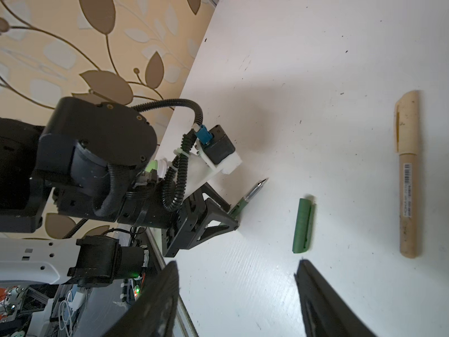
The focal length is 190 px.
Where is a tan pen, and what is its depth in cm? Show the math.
Position in the image: (406, 107)
Edge pixels: (406, 93), (406, 257)
Size in pixels = 257 - 93 = 164 px
Actual size ~ 13.9 cm
Distance = focal length * actual size / size in pixels = 190 * 13.9 / 164 = 16.1 cm
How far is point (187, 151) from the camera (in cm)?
19.7
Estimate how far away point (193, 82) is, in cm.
59.1
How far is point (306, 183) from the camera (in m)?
0.23
